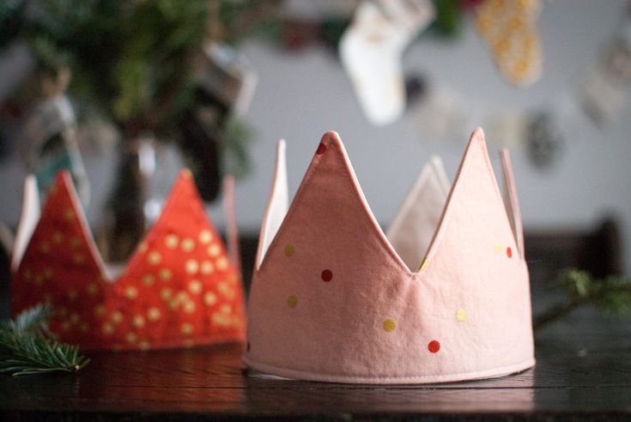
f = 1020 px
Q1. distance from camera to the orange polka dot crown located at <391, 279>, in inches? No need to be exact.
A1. 24 in

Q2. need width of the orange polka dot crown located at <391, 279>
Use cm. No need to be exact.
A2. 16 cm

